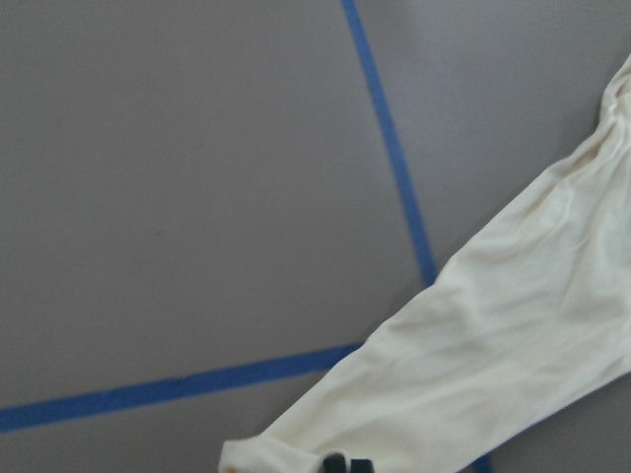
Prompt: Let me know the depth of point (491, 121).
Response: ~31.0 cm

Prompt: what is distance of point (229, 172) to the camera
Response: ~27.0 cm

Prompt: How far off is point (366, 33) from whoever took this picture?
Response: ~33.6 cm

